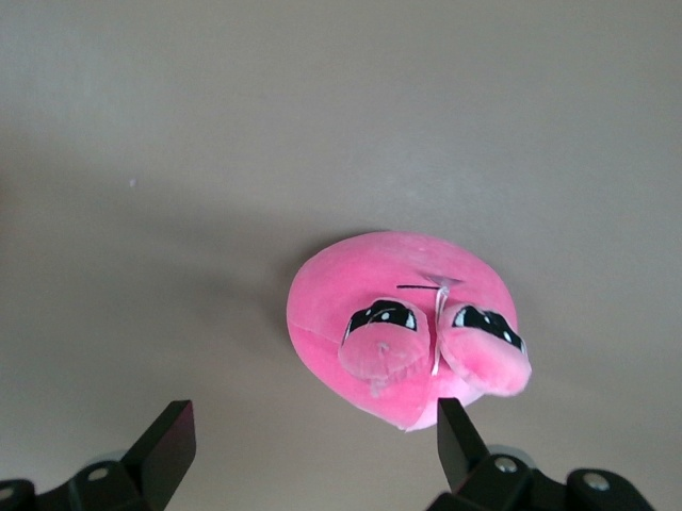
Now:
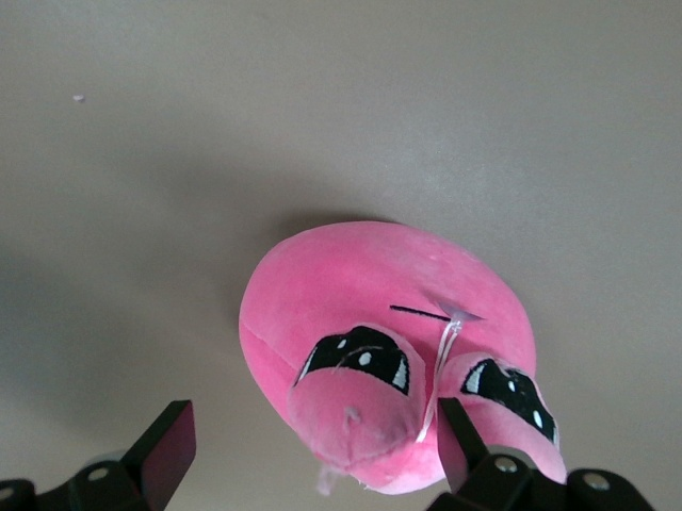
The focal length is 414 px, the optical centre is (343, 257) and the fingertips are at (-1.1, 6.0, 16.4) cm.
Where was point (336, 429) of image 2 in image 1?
[375, 357]
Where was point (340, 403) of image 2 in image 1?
[374, 342]
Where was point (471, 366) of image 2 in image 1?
[457, 311]
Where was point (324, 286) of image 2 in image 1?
[347, 282]
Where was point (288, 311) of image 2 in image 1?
[325, 305]
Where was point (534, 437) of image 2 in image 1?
[504, 346]
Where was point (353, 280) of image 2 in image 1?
[367, 274]
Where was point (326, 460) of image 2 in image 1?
[372, 379]
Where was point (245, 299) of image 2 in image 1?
[289, 306]
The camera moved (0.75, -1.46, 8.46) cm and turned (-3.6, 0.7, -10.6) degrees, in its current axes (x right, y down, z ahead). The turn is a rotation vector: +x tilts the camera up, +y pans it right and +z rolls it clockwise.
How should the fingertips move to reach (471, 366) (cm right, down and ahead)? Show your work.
Match in image 1: (457, 311)
Lens distortion: small
Corrected for the turn = (457, 311) rotated by (3.6, -0.7, 10.6) degrees = (441, 304)
Parallax in y = 304 - 366 = -62 px
Pixels from centre = 304 - 257 = 47 px
Depth = (focal length * move down - pixels from centre * move ahead) / parallax = (414 * (-1.46) - 47 * 8.46) / (-62) = (-604.44 - 397.62) / (-62) = -1002.06 / (-62) = 16.2 cm
Right of the camera = (x - centre x) * depth / focal length = (471 - 343) * 16.2 / 414 = 5.0 cm
Down from the camera = (y - centre y) * depth / focal length = (366 - 257) * 16.2 / 414 = 4.3 cm
From the fingertips = (right, down, depth) - fingertips = (5.0, 4.3, 16.2) - (-1.1, 6.0, 16.4) = (6.1, -1.7, -0.2) cm
Would the fingertips close on that exact spot? no
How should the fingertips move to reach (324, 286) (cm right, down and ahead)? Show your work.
Match in image 1: (347, 282)
Lens distortion: small
Corrected for the turn = (347, 282) rotated by (3.6, -0.7, 10.6) degrees = (340, 256)
Parallax in y = 256 - 286 = -30 px
Pixels from centre = 256 - 257 = -1 px
Depth = (focal length * move down - pixels from centre * move ahead) / parallax = (414 * (-1.46) - (-1) * 8.46) / (-30) = (-604.44 - (-8.46)) / (-30) = -595.98 / (-30) = 19.9 cm
Right of the camera = (x - centre x) * depth / focal length = (324 - 343) * 19.9 / 414 = -0.9 cm
Down from the camera = (y - centre y) * depth / focal length = (286 - 257) * 19.9 / 414 = 1.4 cm
From the fingertips = (right, down, depth) - fingertips = (-0.9, 1.4, 19.9) - (-1.1, 6.0, 16.4) = (0.2, -4.6, 3.5) cm
Would the fingertips close on that exact spot? no
